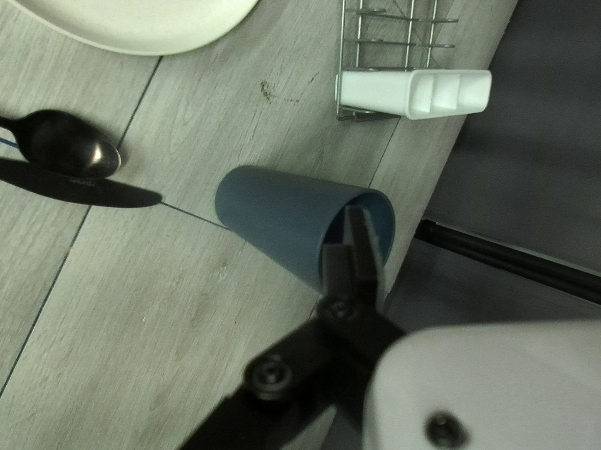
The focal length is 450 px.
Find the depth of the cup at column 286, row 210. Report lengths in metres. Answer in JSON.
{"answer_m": 0.324}

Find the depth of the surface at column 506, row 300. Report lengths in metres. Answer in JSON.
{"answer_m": 0.656}

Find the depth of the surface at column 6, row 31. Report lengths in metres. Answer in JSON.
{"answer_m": 0.274}

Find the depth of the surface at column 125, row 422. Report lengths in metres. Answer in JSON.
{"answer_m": 0.419}

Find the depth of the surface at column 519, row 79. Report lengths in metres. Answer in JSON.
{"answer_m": 0.698}

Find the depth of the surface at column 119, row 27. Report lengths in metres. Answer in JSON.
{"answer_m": 0.311}

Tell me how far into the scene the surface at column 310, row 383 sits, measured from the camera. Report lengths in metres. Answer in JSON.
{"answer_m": 0.100}

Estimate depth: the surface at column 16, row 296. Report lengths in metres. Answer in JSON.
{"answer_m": 0.322}

